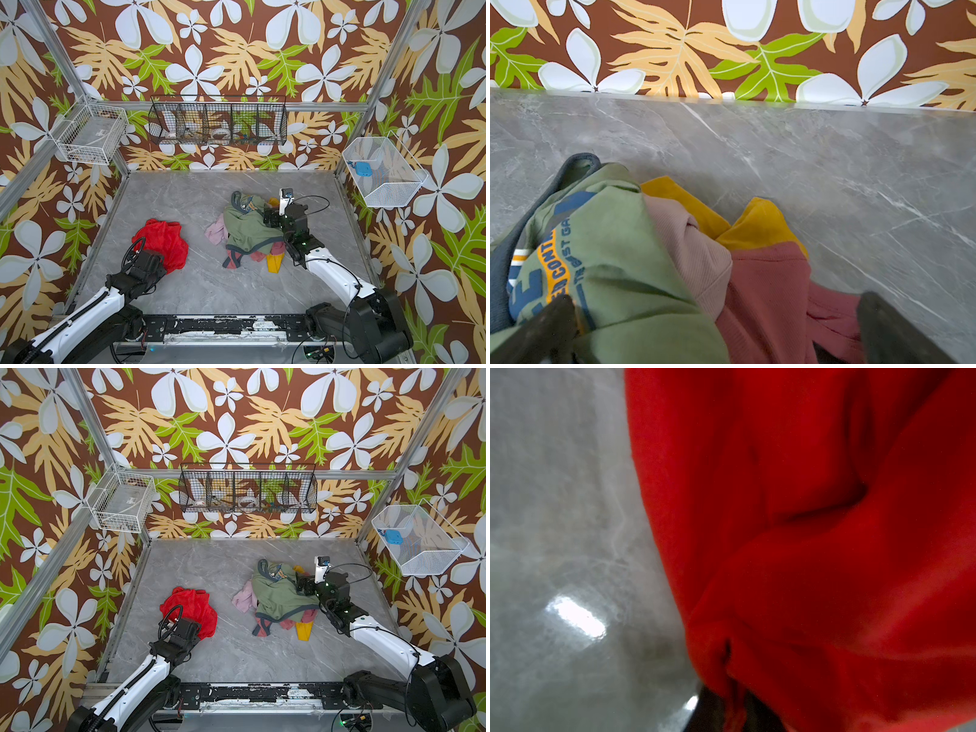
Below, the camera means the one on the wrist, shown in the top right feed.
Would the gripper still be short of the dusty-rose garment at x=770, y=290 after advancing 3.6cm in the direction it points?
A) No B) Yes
B
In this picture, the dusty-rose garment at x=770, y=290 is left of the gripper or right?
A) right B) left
A
